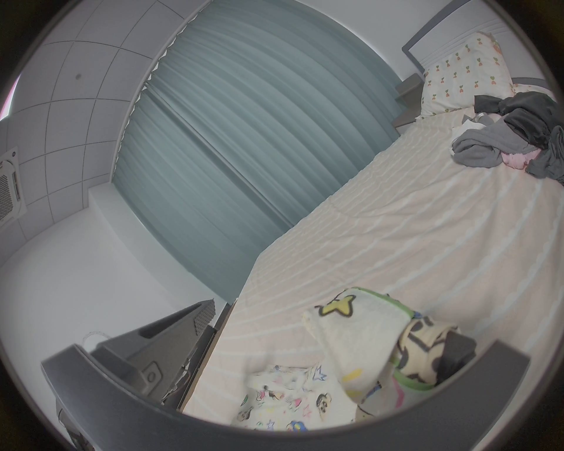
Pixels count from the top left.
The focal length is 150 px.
Q: In this picture, how far from the camera is the point at (417,192)?
A: 35.2 cm
Q: How far is the point at (390,139) from where the picture was taken?
A: 99.7 cm
Q: For this photo, is the point at (185,225) or the point at (253,143) closer to the camera?
A: The point at (253,143)
Q: Along the viewing direction, how far away is the point at (339,134)?
A: 105.7 cm
Q: Order the point at (325,168) and the point at (302,278) by distance to the camera: which is closest?
A: The point at (302,278)
Q: Between the point at (185,225) and the point at (339,134), what's the distance?
A: 189.6 cm
